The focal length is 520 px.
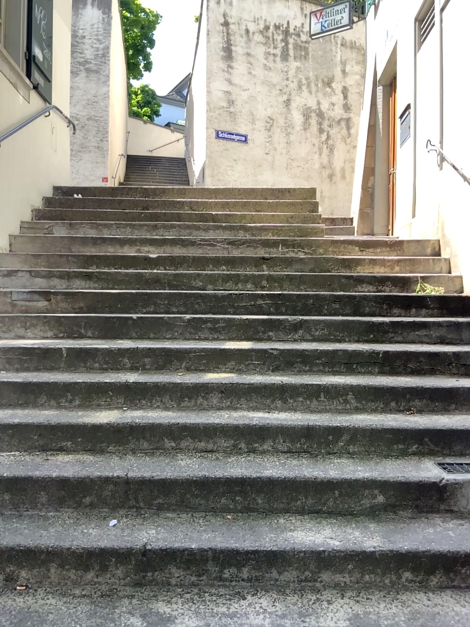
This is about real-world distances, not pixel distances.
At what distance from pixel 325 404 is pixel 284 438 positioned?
0.35 meters

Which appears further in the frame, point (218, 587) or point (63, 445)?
point (63, 445)

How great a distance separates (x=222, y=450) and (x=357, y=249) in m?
2.66

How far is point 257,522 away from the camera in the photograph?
85.2 inches

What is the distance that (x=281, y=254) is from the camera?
4.54 metres

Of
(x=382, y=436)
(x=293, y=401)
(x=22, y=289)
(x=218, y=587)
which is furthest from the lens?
(x=22, y=289)

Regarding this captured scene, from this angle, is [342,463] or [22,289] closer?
[342,463]

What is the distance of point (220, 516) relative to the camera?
220 centimetres

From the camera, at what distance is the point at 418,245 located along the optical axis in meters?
4.64

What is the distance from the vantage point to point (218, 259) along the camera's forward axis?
450 cm

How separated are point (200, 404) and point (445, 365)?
1512 millimetres

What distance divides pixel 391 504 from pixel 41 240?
3817 mm

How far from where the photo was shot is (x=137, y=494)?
7.62 feet

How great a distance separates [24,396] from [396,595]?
82.4 inches

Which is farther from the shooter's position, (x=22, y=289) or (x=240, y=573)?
(x=22, y=289)

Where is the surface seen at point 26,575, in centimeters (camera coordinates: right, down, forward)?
(-79, 100, 198)

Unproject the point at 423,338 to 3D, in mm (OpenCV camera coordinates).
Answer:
(1227, 172, 3412)

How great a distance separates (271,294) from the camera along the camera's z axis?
13.2ft

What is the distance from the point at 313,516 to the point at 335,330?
1556 millimetres

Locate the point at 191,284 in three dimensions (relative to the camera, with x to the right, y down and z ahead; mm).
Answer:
(-360, -220, 4160)

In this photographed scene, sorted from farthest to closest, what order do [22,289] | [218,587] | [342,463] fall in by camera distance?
[22,289]
[342,463]
[218,587]

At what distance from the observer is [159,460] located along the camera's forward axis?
2412mm

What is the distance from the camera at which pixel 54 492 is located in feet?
7.57
